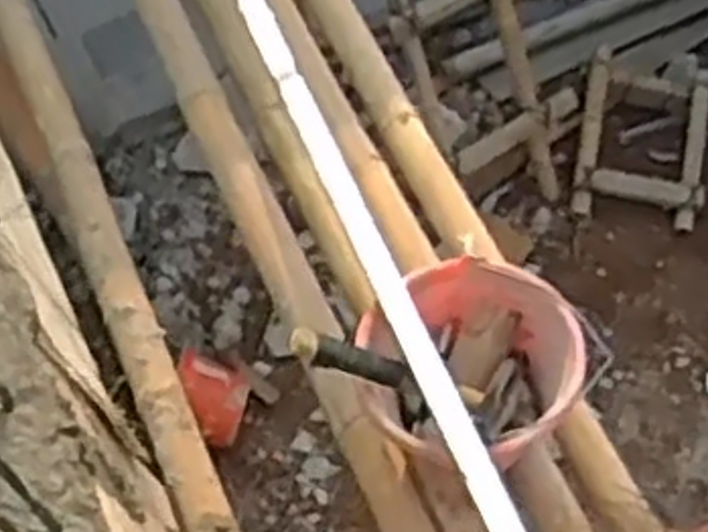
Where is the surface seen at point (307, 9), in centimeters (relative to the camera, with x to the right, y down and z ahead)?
(-6.5, -36.9, 189.7)

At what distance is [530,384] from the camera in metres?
1.50

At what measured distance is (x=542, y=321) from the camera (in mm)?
1456

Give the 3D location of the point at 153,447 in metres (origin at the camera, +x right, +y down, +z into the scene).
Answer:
(-0.242, 0.221, 1.559)

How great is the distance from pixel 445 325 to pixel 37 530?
678mm

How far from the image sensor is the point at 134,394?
1641mm

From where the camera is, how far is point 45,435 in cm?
93.4

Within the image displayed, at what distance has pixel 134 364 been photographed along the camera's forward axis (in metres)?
1.65

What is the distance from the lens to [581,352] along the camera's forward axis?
1367 millimetres

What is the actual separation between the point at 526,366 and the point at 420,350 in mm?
170

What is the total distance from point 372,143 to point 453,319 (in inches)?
15.95

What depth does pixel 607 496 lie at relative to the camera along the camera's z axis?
1.44 meters

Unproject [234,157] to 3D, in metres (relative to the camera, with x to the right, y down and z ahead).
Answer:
(-0.166, -0.150, 1.835)

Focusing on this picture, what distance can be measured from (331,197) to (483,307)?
24.4cm

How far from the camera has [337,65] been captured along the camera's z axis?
1888 mm

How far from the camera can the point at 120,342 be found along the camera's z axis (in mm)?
1669

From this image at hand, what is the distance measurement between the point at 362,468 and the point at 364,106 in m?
0.55
